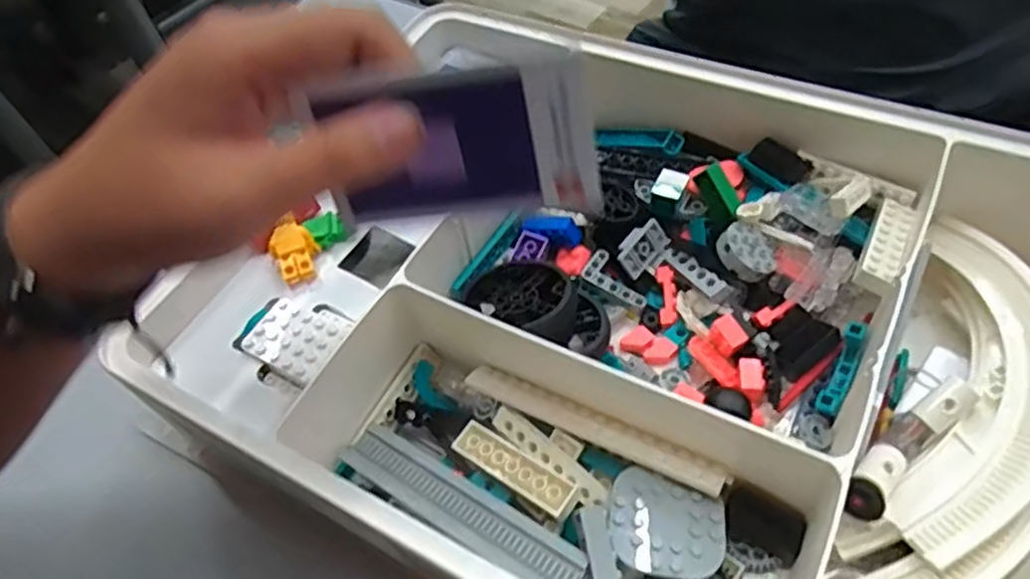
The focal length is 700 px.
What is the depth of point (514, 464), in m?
0.314
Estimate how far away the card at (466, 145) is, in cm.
21.0
